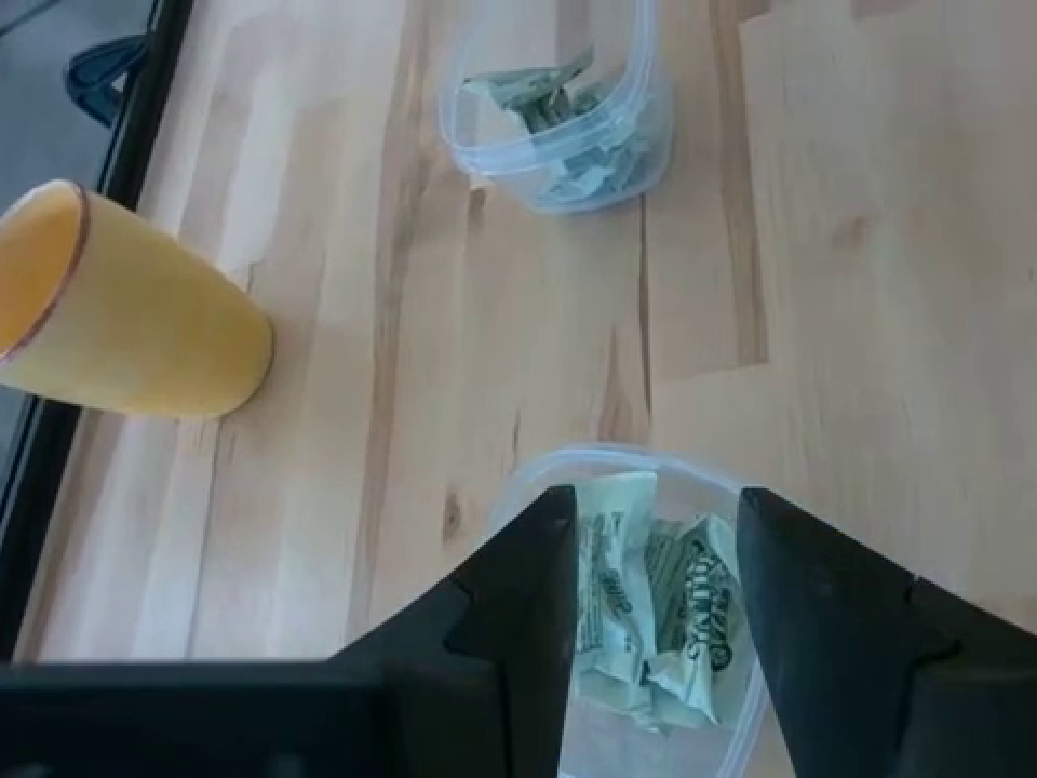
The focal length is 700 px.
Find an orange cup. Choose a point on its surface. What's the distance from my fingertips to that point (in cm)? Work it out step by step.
Where the fingertips would meet: pixel (660, 518), depth ~ 11.0 cm
Orange cup: pixel (102, 323), depth ~ 27.0 cm
Forward = object depth - fingertip depth = 27.0 - 11.0 = 16.0 cm
Right of the fingertips ~ -20.3 cm
Down from the fingertips ~ -4.7 cm
Straight-line distance = sqrt(forward**2 + right**2 + down**2) = sqrt(16.0**2 + (-20.3)**2 + (-4.7)**2) = 26.3 cm
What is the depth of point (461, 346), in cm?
30.0
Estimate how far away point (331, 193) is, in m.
0.37
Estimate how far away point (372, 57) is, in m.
0.40
